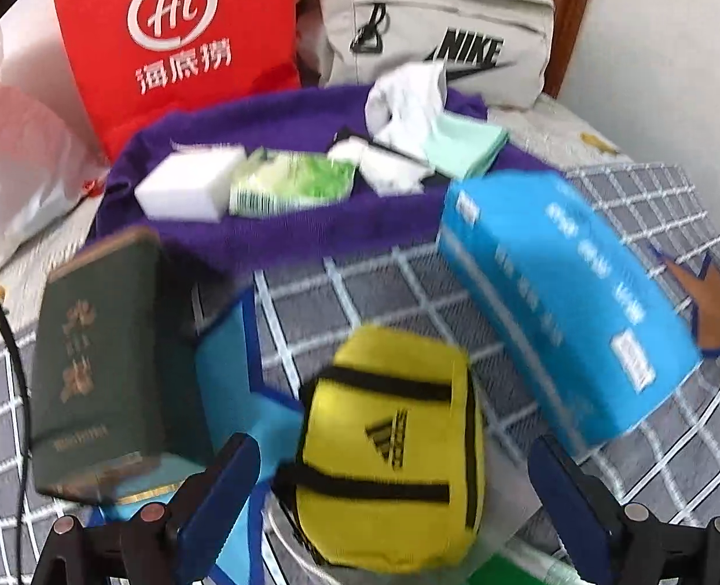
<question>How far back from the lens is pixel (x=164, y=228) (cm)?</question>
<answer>23.4 cm.</answer>
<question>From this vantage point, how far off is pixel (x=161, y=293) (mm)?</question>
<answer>151 mm.</answer>
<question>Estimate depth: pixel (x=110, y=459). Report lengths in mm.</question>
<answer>93 mm.</answer>
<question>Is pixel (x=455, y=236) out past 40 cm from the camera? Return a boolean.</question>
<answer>False</answer>
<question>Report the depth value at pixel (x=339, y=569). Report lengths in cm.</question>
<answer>11.4 cm.</answer>
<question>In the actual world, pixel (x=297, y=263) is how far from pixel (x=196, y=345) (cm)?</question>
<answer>7.8 cm.</answer>
